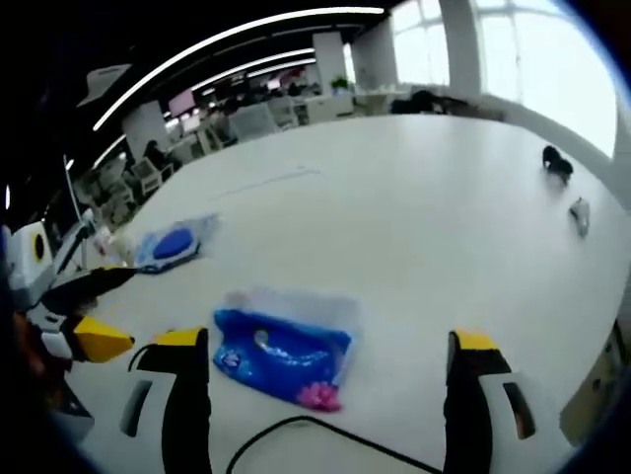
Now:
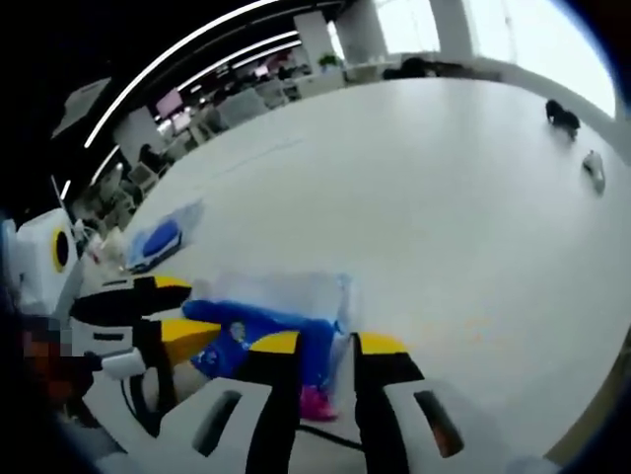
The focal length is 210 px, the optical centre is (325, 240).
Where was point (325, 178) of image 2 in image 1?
[337, 212]
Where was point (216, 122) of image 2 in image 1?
[224, 131]
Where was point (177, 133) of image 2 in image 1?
[185, 135]
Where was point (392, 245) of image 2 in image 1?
[391, 277]
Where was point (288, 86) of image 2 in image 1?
[298, 104]
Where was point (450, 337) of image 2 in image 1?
[432, 351]
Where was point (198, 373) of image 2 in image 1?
[220, 372]
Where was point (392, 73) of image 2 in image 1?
[401, 104]
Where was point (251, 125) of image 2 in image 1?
[263, 143]
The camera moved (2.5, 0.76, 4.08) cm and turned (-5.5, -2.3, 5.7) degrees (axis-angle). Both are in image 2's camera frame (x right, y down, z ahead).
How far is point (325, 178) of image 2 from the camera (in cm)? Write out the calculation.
Match in image 1: (337, 212)
Lens distortion: small
Without the rotation = (337, 212) rotated by (5.5, 2.3, -5.7) degrees = (342, 190)
Disparity in x = 342 - 325 = 17 px
Pixels from centre = 342 - 325 = 17 px
Depth = (focal length · move right - pixels from centre · move ahead) / disparity = (210 · 2.5 - 17 · 4.08) / 17 = (525 - 69.36) / 17 = 455.64 / 17 = 26.8 cm
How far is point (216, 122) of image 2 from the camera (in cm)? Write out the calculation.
Match in image 1: (224, 131)
Lens distortion: too large to triangulate
Depth ≈ 205.5 cm
